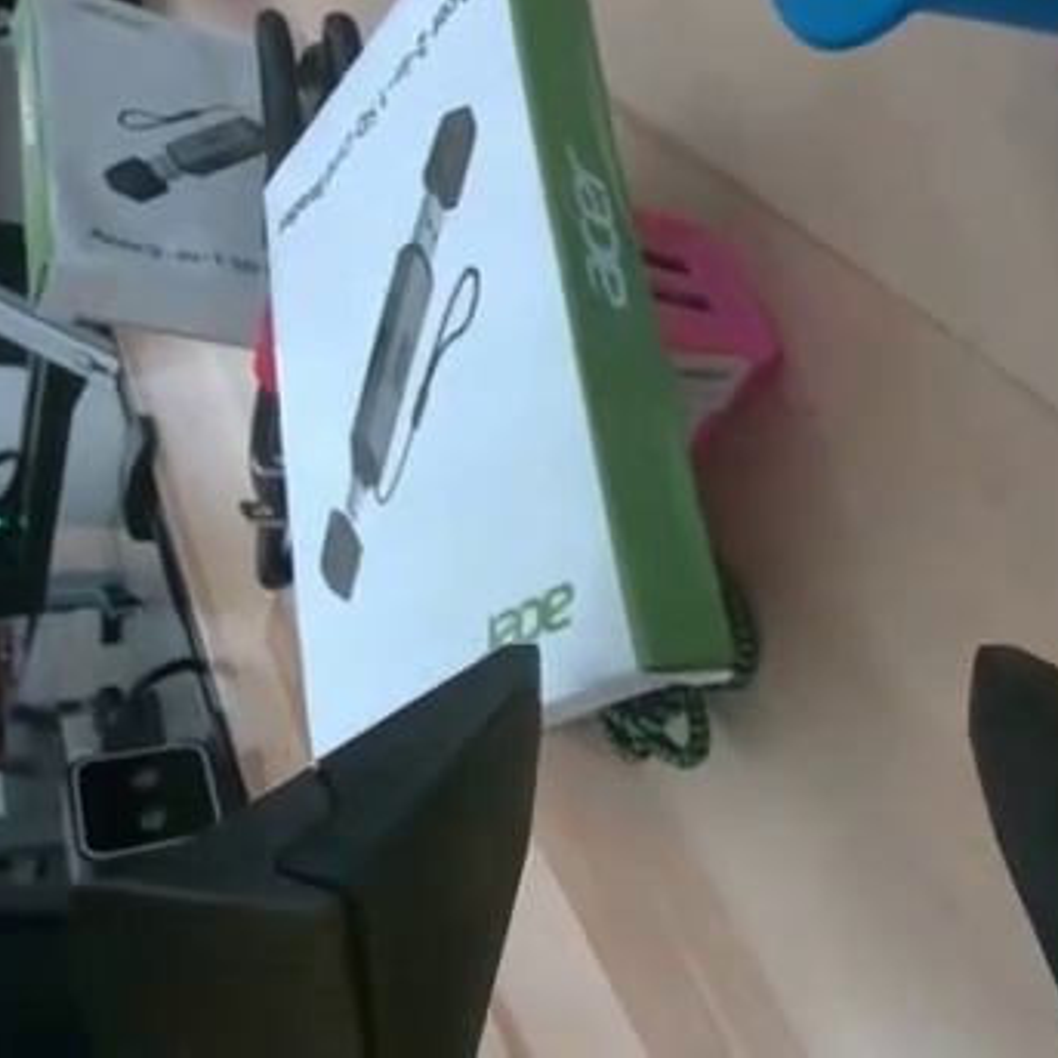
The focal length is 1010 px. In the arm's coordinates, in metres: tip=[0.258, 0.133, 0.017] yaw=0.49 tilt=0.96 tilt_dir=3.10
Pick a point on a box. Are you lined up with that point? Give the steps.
Box: pixel (498, 529)
Going straight down, the gripper lands at: (963, 664)
Gap right in the picture ≈ -0.035 m
Gap up in the picture ≈ 0.017 m
Picture right, in the arm's axes = (cos(yaw), sin(yaw)) = (cos(0.49), sin(0.49)) = (0.882, 0.471)
Picture up, in the arm's axes = (-sin(yaw), cos(yaw)) = (-0.471, 0.882)
Move = gap right × picture right + gap up × picture up = -0.035 × (0.882, 0.471) + 0.017 × (-0.471, 0.882) = (-0.039, -0.001) m
New position = tip + move = (0.258, 0.133) + (-0.039, -0.001) = (0.219, 0.132) m
Distance to move = √((-0.039)² + (-0.001)²) = 0.039 m
Lined up (within 0.02 m)? 0.039 ≥ 0.02, so no
